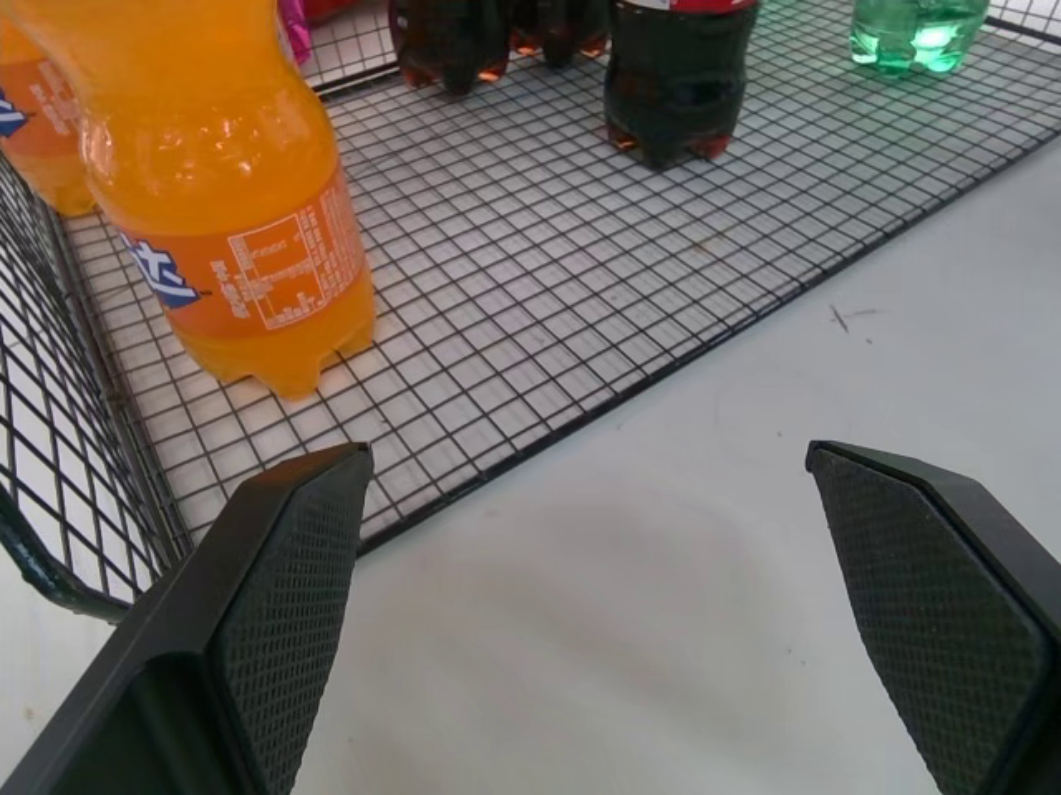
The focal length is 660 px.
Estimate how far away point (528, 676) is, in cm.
15.2
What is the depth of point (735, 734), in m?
0.142
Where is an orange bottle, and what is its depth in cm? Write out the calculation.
Pixel: (234, 199)
Opposite edges: (111, 219), (326, 111)
Size in the image = √((326 - 111)² + (219 - 111)²) = 241 px
Physical size ≈ 6.1 cm
Distance = focal length · physical size / size in the image = 660 · 6.1 / 241 = 16.7 cm
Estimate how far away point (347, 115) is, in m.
0.339
